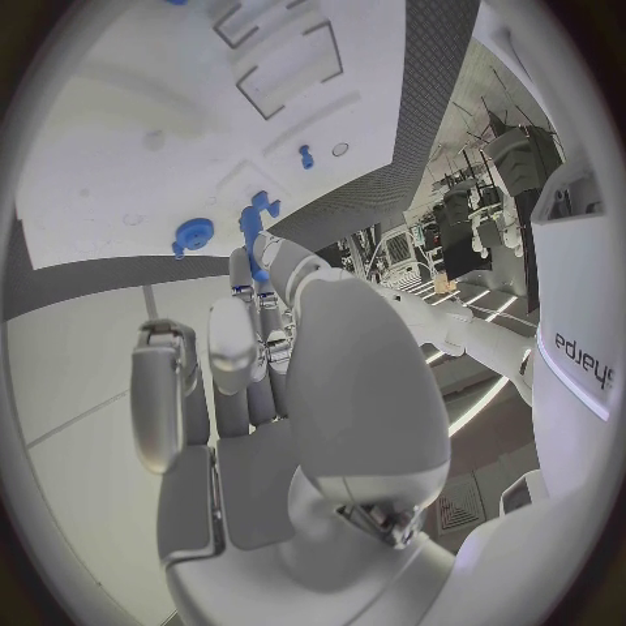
**For the log: distance between the surface at (299, 142) and the surface at (299, 178)?
(A) 13 centimeters (B) 27 centimeters (C) 6 centimeters**
C

**Please tell me the depth of the surface at (290, 223) as seen from the camera.
(A) 17 centimeters (B) 11 centimeters (C) 25 centimeters (D) 37 centimeters**
D

**Where along the depth axis is the surface at (326, 200), counting from the camera?
(A) 19 centimeters (B) 32 centimeters (C) 11 centimeters**
B

**Give the depth of the surface at (352, 222) relative to the camera.
(A) 50 centimeters (B) 26 centimeters**
A

**Guess how far the surface at (299, 178) is from the lens.
(A) 22 centimeters (B) 36 centimeters (C) 59 centimeters**
A

**By what amount is the surface at (180, 227) deeper than the surface at (248, 163)? No need to be exact.**
4 centimeters

